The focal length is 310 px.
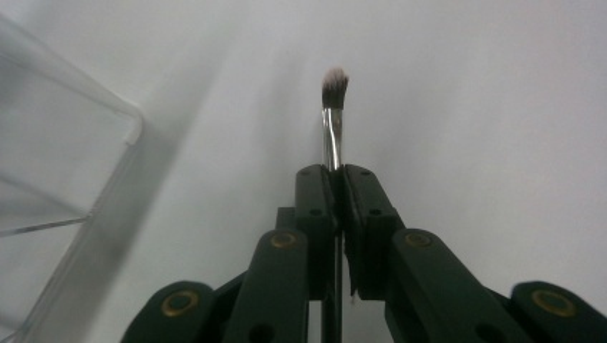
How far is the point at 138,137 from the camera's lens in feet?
0.38

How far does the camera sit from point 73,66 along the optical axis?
0.372 feet

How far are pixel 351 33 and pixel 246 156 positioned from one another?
0.228 feet

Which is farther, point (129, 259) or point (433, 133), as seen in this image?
point (433, 133)

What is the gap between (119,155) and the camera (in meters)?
0.11

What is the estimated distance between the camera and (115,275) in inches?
4.41

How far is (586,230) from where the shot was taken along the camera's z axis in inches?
5.84

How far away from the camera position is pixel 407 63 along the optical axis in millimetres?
137

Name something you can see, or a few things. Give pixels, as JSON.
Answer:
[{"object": "thin black make-up brush", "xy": [332, 113]}]

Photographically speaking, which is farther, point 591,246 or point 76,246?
point 591,246

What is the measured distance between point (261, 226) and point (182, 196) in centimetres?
3.2

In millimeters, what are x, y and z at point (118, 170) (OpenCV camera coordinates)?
(-68, 0, 114)

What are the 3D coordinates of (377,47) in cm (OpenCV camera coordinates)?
(3.2, -5.4, 13.5)

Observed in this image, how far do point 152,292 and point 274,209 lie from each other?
0.177ft

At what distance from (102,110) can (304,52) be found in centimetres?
8.1

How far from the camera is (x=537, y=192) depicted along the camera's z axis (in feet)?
0.47

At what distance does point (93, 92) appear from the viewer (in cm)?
11.3

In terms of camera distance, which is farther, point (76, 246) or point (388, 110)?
point (388, 110)
